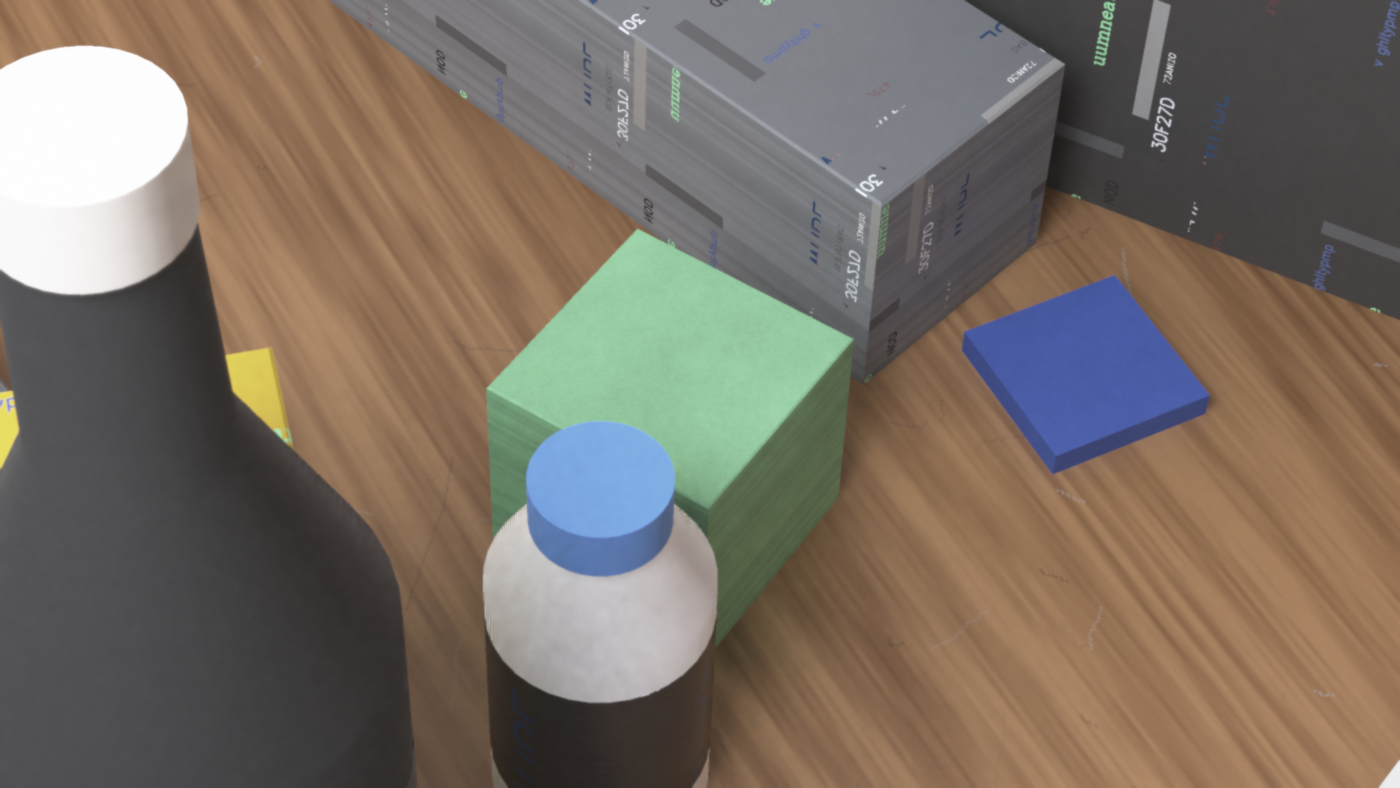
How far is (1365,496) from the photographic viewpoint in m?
0.753

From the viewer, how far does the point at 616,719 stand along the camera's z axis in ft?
2.085

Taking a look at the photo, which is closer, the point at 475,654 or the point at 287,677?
the point at 287,677

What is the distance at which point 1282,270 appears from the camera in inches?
31.39

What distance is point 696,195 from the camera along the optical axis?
77.6cm

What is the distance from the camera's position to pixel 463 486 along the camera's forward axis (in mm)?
747

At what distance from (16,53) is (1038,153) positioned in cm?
28.6

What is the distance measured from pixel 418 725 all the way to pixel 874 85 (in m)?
0.192

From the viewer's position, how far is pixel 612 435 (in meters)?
0.620

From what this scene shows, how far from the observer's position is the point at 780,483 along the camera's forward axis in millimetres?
703

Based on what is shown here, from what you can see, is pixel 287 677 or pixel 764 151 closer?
pixel 287 677

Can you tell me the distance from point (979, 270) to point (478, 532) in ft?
0.492

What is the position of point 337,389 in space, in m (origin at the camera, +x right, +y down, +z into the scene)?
(-0.092, -0.001, 0.766)

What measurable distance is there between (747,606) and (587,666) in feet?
0.356

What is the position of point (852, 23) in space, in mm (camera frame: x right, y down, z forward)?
(38, -93, 760)

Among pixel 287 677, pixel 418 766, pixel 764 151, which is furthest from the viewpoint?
pixel 764 151

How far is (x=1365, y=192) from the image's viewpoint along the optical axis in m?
0.764

